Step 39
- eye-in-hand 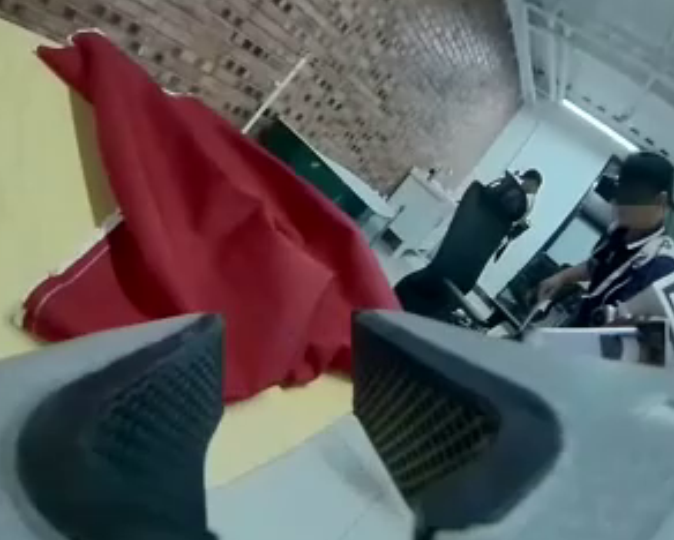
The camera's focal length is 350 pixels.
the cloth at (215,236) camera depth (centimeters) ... 31
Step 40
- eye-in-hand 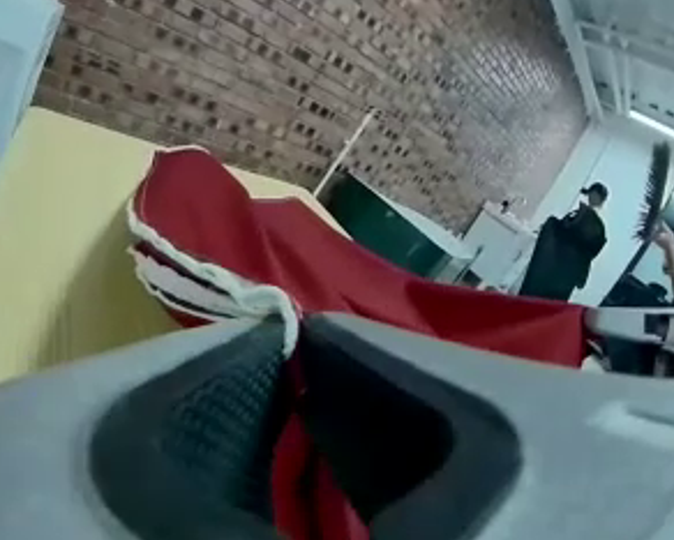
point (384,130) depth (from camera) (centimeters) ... 187
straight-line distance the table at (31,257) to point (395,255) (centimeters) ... 166
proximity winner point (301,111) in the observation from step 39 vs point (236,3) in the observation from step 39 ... point (236,3) in the observation from step 39
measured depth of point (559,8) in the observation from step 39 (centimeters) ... 239
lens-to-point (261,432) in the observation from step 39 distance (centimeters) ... 24
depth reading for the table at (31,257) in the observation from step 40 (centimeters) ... 24
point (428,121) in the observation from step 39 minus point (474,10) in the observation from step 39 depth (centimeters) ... 80
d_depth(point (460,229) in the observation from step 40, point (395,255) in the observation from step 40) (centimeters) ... 159
